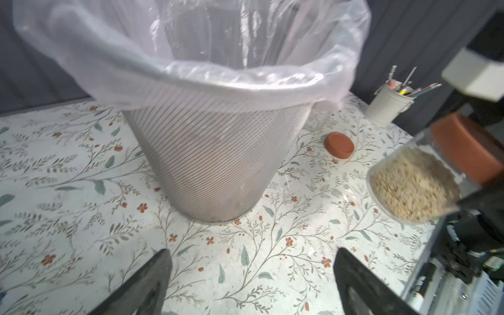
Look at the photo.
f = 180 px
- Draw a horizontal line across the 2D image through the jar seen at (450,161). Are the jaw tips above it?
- No.
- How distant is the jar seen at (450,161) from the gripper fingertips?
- I'd put it at 200 mm.
